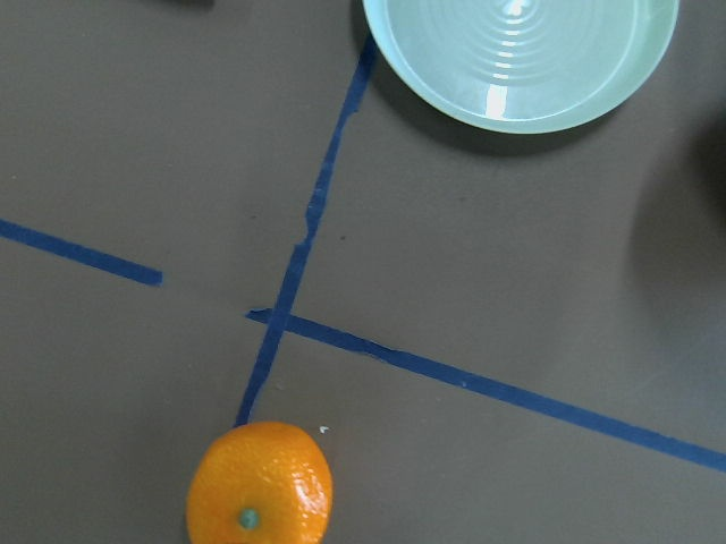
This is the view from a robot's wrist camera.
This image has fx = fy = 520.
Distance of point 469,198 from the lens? 31.2 cm.
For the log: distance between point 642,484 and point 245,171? 29.3 cm.
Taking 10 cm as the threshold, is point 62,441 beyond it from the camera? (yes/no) Yes.
